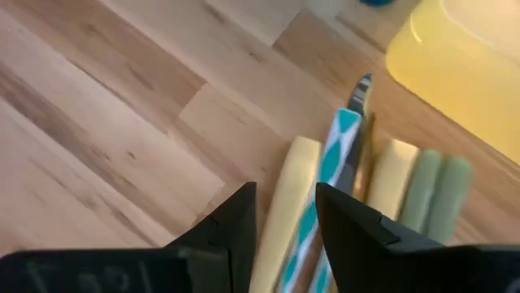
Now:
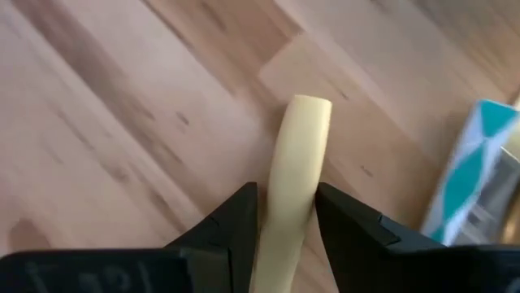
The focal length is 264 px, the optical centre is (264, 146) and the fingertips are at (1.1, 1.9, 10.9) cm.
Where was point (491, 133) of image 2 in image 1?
[344, 130]
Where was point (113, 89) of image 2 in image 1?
[78, 143]
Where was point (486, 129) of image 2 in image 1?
[341, 128]
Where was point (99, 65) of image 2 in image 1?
[66, 128]
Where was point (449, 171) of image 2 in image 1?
[321, 158]
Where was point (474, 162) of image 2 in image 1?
[335, 150]
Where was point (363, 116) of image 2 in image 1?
[257, 134]
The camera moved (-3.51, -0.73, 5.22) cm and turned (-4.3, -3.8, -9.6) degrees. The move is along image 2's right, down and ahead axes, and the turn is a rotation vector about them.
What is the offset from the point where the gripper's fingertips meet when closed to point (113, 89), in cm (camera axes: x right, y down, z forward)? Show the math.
In image 1: (78, 143)
Lens distortion: small
With the camera's turn undone = (78, 143) rotated by (4.3, 3.8, 9.6) degrees = (106, 95)
Disparity in x = 106 - 113 = -7 px, too small to triangulate
Estimated depth: about 11.8 cm
Right of the camera: about -6.9 cm
Down from the camera: about -2.6 cm
Offset = (right, down, depth) - fingertips = (-6.9, -2.6, 11.8) - (1.1, 1.9, 10.9) = (-8.0, -4.5, 0.9) cm
Would closing now pinch that exact spot? no
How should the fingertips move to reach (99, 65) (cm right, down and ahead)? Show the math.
In image 1: (66, 128)
Lens distortion: small
With the camera's turn undone = (66, 128) rotated by (4.3, 3.8, 9.6) degrees = (97, 79)
Disparity in y = 79 - 65 = 14 px
Pixels from centre = 79 - 146 = -67 px
Depth = (focal length * move down - pixels from centre * move ahead) / disparity = (264 * (-0.73) - (-67) * 5.22) / 14 = (-192.72 - (-349.74)) / 14 = 157.02 / 14 = 11.2 cm
Right of the camera = (x - centre x) * depth / focal length = (99 - 264) * 11.2 / 264 = -7.0 cm
Down from the camera = (y - centre y) * depth / focal length = (65 - 146) * 11.2 / 264 = -3.4 cm
Offset = (right, down, depth) - fingertips = (-7.0, -3.4, 11.2) - (1.1, 1.9, 10.9) = (-8.1, -5.3, 0.3) cm
Would closing now pinch that exact spot? no
